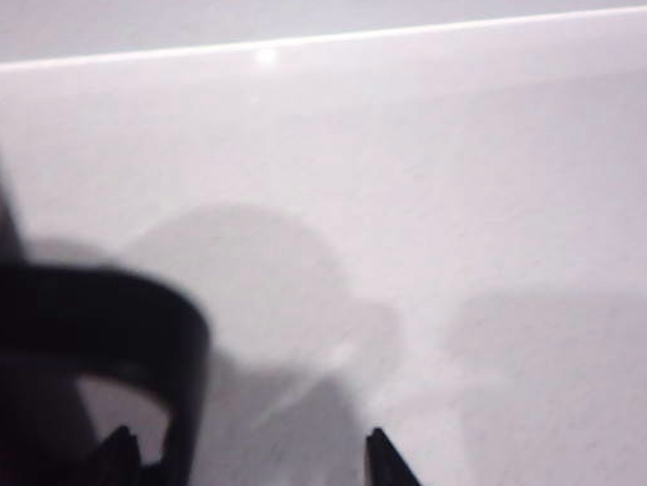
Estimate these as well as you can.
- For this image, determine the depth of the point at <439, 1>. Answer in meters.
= 0.358
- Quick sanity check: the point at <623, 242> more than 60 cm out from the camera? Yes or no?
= No.
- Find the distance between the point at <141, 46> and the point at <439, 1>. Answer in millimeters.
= 183
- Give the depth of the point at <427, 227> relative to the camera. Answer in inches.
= 9.7
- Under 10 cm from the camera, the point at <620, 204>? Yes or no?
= No.
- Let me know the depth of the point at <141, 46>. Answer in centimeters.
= 31.7
